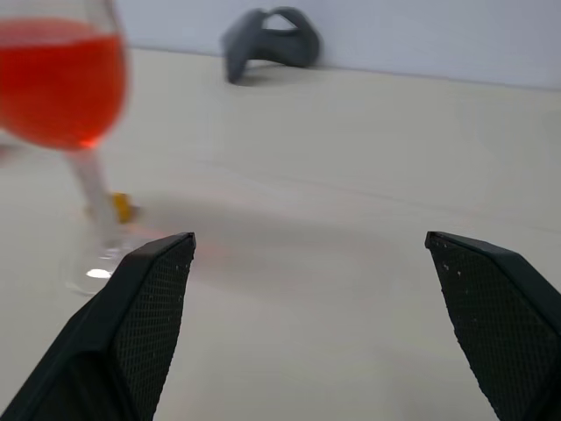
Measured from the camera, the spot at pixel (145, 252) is 78 millimetres away.
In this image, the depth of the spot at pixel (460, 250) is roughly 85 millimetres.
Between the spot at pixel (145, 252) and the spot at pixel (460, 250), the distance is 76 millimetres.
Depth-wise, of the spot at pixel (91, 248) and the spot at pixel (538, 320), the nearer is the spot at pixel (538, 320).
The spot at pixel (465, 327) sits 84 millimetres from the camera.
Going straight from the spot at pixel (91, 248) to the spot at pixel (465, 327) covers 247 millimetres.
